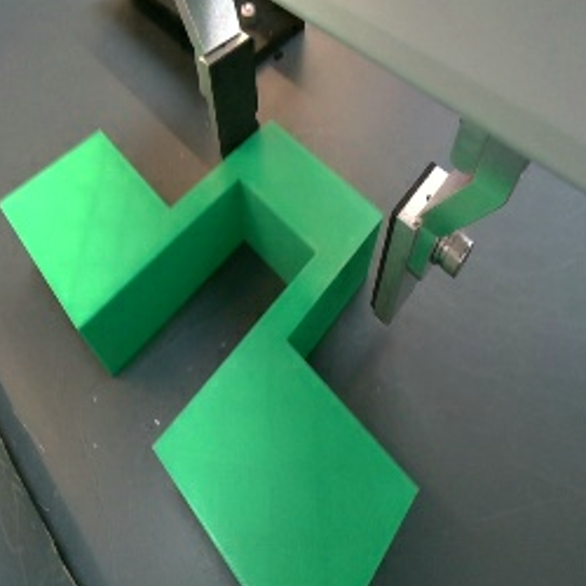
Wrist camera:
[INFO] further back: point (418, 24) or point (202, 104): Point (202, 104)
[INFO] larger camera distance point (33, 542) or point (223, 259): Point (223, 259)
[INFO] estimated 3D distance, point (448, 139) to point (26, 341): 21.9 cm
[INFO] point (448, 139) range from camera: 20.4 cm
